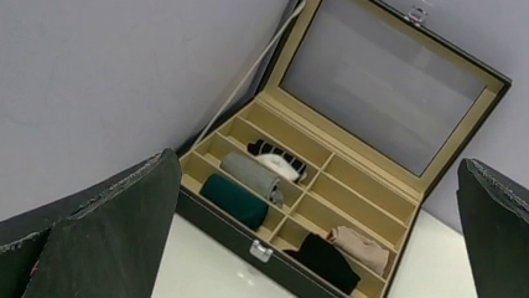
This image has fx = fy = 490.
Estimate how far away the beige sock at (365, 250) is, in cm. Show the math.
True span ≈ 8.5 cm
Edge pixels: (333, 229), (386, 264)
Span in the image = sqrt((386 - 333)^2 + (264 - 229)^2) = 64 px
Distance = focal length * true span / span in the image = 490 * 8.5 / 64 = 65.1 cm
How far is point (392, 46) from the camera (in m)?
0.758
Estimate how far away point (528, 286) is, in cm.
9.3
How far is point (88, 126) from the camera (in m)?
0.446
